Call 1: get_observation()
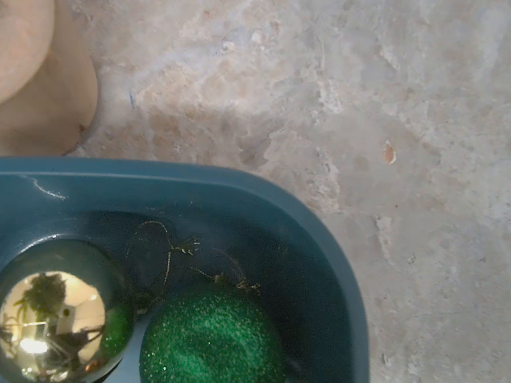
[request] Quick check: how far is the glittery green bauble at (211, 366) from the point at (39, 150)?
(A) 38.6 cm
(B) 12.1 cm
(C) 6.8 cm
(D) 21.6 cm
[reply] B
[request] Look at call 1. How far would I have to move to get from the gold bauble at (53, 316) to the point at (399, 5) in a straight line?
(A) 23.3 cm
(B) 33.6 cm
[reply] A
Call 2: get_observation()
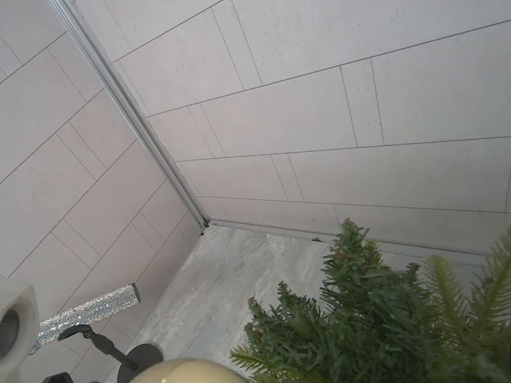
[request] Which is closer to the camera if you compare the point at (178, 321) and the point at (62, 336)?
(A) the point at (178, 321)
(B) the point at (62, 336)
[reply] B
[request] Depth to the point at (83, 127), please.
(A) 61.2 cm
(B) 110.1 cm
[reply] A
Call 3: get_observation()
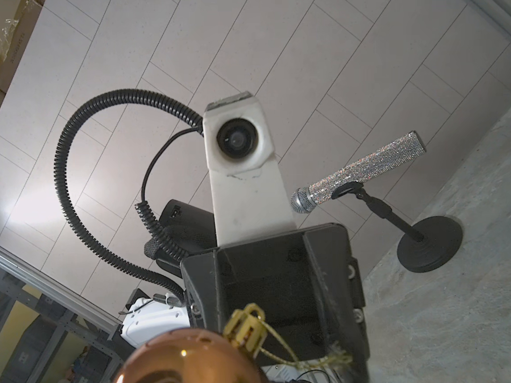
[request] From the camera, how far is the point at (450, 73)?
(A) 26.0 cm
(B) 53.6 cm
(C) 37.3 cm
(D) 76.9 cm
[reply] D
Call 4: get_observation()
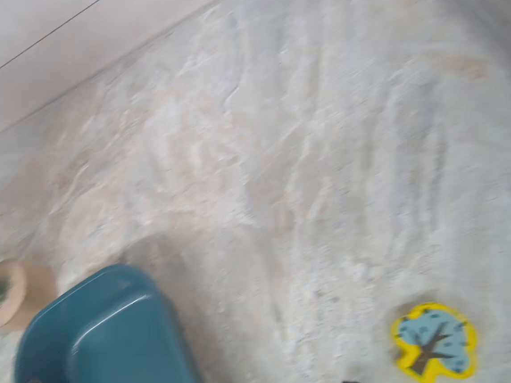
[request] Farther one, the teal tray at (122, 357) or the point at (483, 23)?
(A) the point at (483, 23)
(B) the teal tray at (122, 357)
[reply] A
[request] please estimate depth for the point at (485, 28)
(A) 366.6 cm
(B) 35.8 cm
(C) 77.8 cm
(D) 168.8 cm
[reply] B
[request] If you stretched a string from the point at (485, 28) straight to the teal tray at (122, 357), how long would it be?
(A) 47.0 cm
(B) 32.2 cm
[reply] A
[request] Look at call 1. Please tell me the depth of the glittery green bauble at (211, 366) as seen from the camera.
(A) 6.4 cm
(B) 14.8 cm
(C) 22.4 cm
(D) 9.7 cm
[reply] D
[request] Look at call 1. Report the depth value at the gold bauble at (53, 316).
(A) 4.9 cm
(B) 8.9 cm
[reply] B
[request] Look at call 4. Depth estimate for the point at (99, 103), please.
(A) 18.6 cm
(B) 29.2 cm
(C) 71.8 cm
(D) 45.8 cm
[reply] D
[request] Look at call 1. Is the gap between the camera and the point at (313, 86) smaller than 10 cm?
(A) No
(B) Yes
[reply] A
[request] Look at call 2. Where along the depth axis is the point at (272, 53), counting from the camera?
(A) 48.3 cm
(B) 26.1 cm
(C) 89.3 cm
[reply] A
